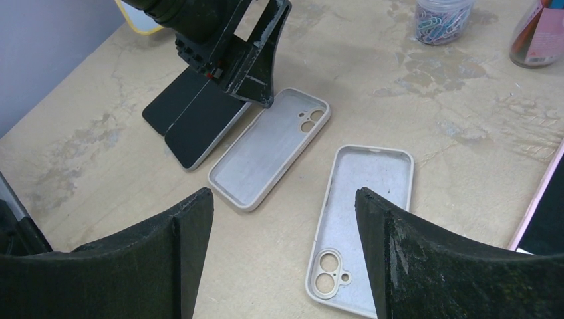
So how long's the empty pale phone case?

About 15.4 cm.

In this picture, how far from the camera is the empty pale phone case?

About 32.6 cm.

